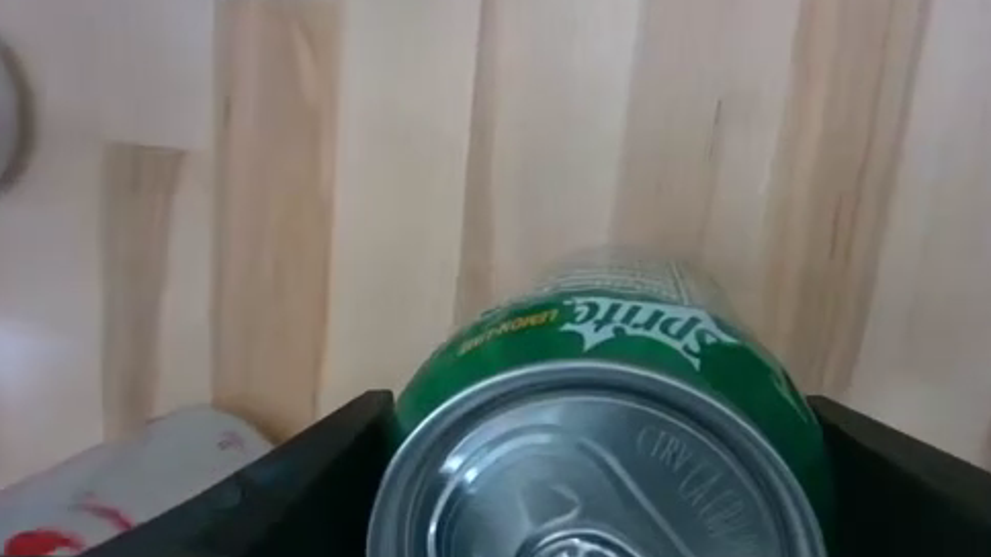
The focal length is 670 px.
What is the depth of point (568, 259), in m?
0.20
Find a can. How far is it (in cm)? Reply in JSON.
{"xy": [602, 506], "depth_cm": 7.9}
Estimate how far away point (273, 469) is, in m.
0.08
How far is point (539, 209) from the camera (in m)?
0.20
